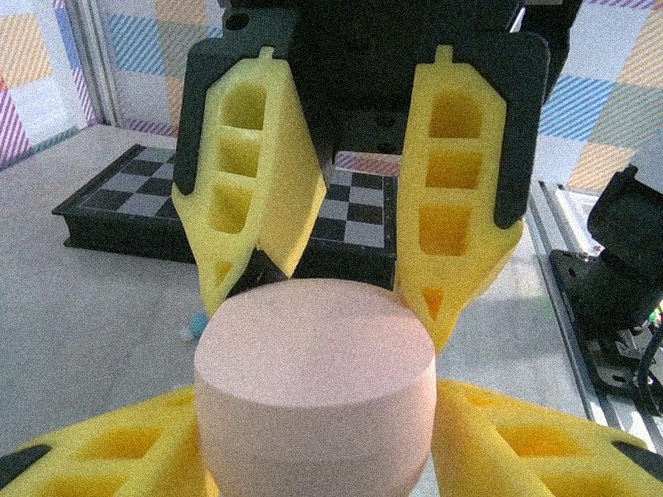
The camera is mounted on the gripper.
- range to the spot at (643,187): 32.6cm
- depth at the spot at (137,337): 34.4cm
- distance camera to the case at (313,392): 6.1cm
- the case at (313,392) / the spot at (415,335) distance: 2.4cm
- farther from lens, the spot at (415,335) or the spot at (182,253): the spot at (182,253)
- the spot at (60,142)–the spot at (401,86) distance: 73.9cm
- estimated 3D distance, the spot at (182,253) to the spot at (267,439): 38.9cm
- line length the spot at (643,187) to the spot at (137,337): 43.6cm
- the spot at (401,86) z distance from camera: 12.1cm
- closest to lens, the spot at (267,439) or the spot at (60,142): the spot at (267,439)
